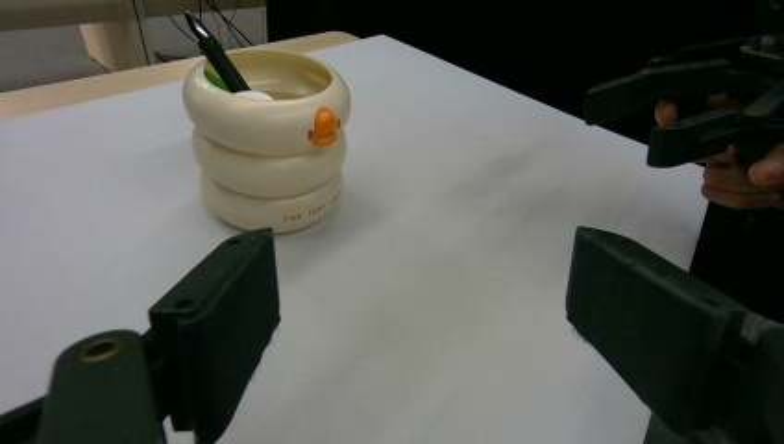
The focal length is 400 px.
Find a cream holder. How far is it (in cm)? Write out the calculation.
Pixel: (269, 143)
Edge pixels: (193, 140), (344, 140)
Size in pixels = 344 - 193 = 151 px
Real size ≈ 9.4 cm
Distance = focal length × real size / size in pixels = 400 × 9.4 / 151 = 24.9 cm
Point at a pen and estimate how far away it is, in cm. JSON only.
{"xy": [211, 49], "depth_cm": 24.0}
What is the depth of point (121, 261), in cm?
24.4
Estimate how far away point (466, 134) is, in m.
0.440
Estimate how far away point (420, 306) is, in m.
0.256
